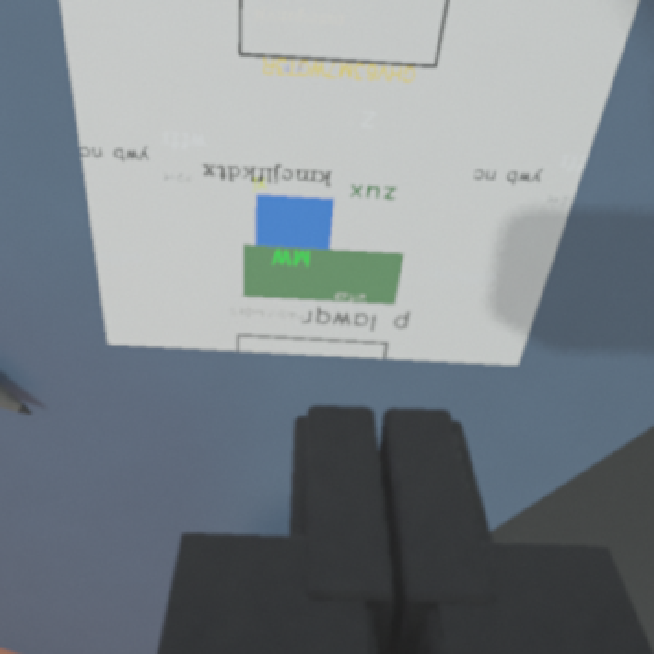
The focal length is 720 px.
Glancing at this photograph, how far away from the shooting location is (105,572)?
1.593 ft

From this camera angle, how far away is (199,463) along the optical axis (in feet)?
1.368

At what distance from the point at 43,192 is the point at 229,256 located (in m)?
0.086

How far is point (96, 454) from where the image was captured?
41.1cm

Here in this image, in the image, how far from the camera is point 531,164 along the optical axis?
30.3 centimetres

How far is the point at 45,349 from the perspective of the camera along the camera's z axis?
0.360 meters

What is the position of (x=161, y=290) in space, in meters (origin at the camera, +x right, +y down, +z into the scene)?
(-0.080, -0.018, 0.339)

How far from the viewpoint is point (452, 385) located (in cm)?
38.2

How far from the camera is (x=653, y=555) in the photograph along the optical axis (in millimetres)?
1729

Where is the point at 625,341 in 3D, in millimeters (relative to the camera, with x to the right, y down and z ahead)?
(149, 7, 365)

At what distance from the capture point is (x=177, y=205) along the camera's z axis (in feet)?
1.019

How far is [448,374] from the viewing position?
0.377m

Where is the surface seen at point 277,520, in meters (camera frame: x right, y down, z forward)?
(-0.032, 0.122, 0.452)
